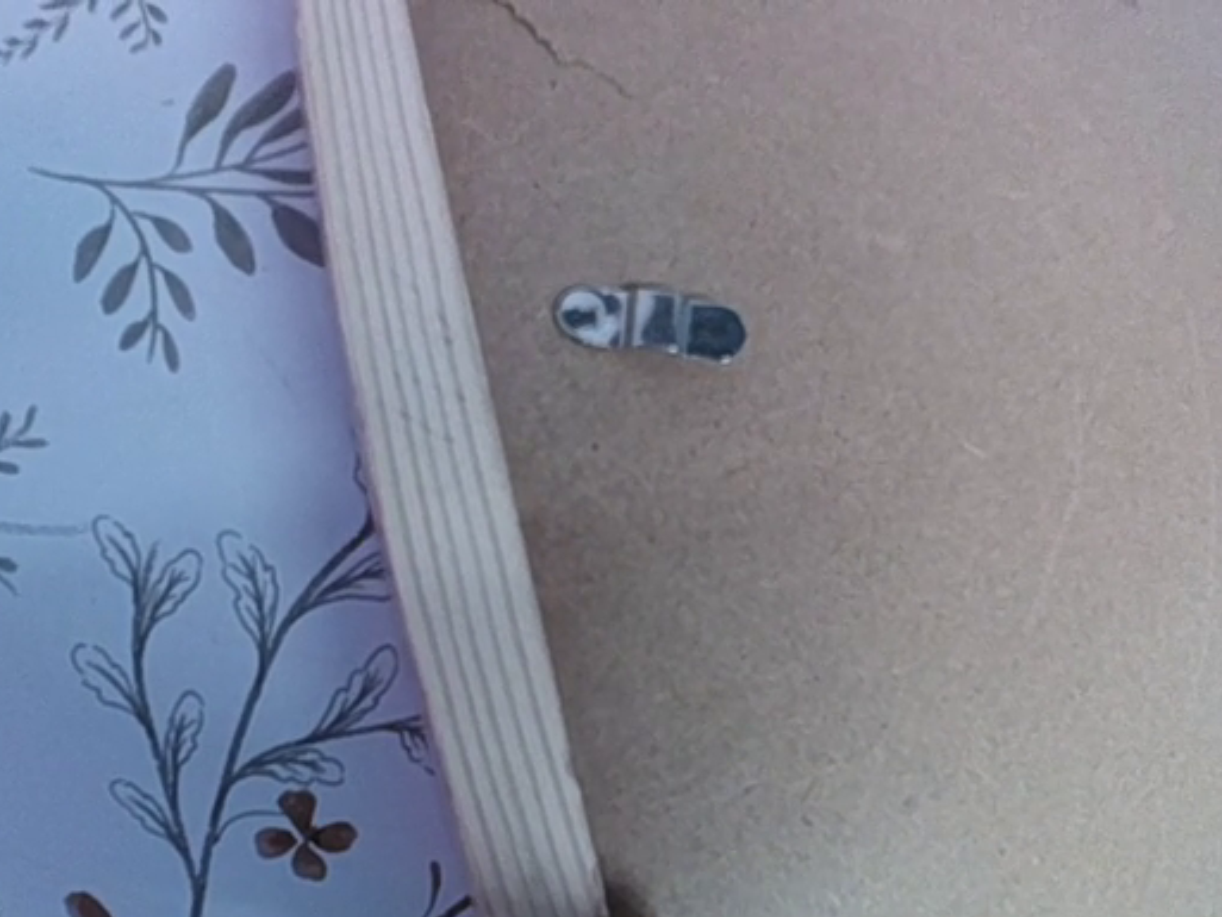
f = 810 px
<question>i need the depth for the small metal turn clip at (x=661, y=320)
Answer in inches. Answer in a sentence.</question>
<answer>The distance between the lens and the small metal turn clip at (x=661, y=320) is 4.0 inches.</answer>
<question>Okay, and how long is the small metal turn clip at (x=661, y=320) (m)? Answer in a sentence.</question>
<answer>In real life, the small metal turn clip at (x=661, y=320) is about 0.026 meters long.</answer>
